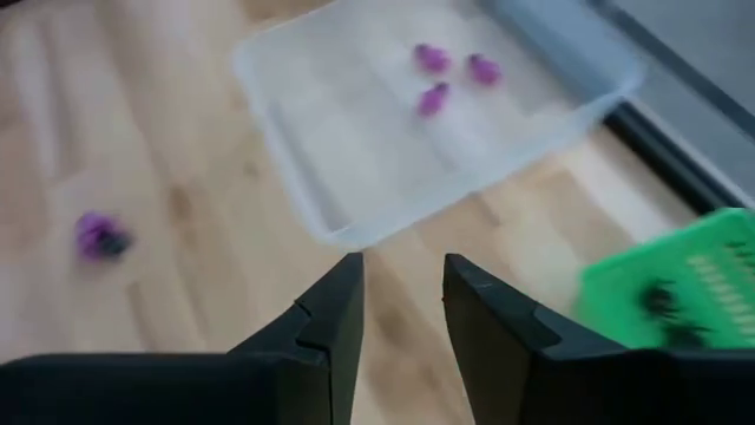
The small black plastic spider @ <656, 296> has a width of 0.022 m.
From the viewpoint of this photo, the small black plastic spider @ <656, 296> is 0.257 m away.
